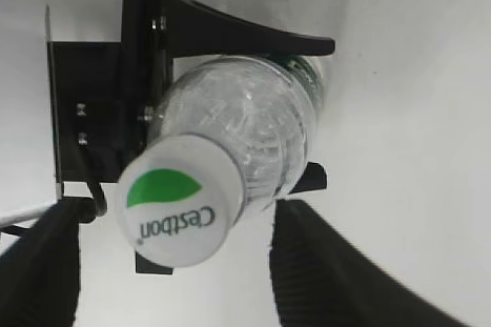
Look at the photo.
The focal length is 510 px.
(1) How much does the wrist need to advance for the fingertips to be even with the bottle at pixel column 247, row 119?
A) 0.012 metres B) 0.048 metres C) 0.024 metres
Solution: B
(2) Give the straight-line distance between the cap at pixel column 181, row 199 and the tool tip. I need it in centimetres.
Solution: 0.9 centimetres
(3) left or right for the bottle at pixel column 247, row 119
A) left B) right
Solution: B
